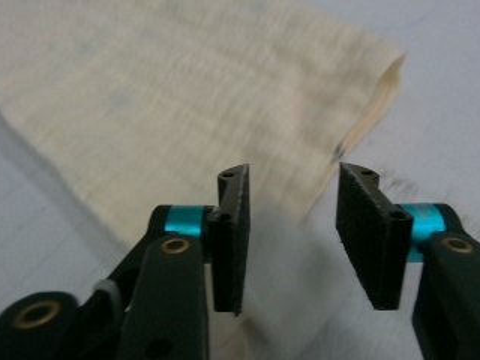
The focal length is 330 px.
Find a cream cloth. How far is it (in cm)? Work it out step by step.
Location: (158, 92)
Endpoints: (8, 121), (375, 121)
Size in the image = 375 - 8 = 367 px
Actual size ~ 18.1 cm
Depth = focal length * actual size / size in the image = 330 * 18.1 / 367 = 16.3 cm
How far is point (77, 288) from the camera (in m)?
0.12
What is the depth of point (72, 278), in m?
0.12
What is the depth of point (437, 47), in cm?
17.6
